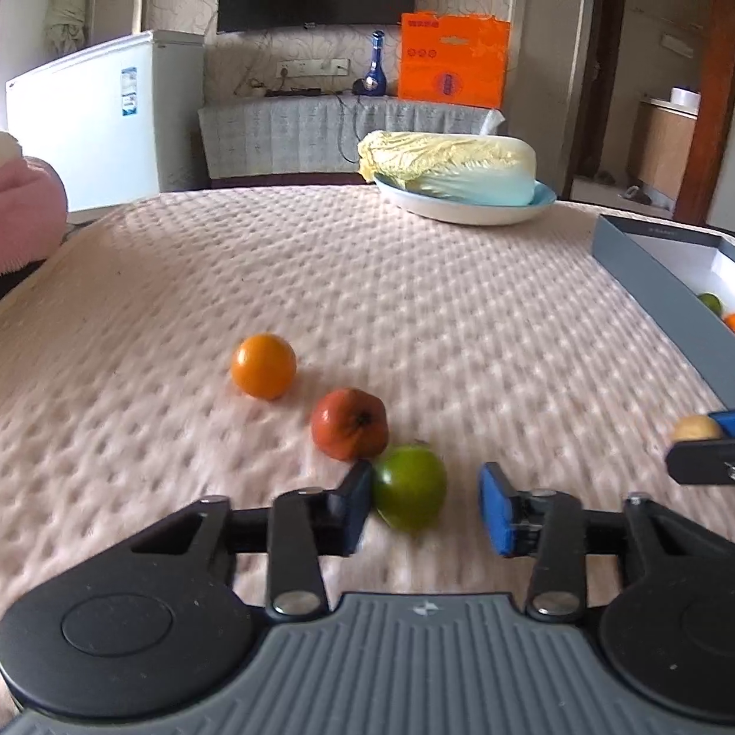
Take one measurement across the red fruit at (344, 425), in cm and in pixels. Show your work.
Real span: about 3.1 cm
Endpoints: (310, 430), (387, 419)
Apparent span = sqrt((387 - 310)^2 + (430 - 419)^2) = 78 px
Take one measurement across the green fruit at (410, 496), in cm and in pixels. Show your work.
Real span: about 3.3 cm
Endpoints: (410, 444), (410, 535)
Apparent span = 535 - 444 = 91 px
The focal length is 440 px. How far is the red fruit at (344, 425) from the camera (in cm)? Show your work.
Depth = focal length * real span / apparent span = 440 * 3.1 / 78 = 17.5 cm
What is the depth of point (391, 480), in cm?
14.6
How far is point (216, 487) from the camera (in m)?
0.16
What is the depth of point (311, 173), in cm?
161.3
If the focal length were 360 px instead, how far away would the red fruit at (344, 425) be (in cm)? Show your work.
Depth = focal length * real span / apparent span = 360 * 3.1 / 78 = 14.3 cm
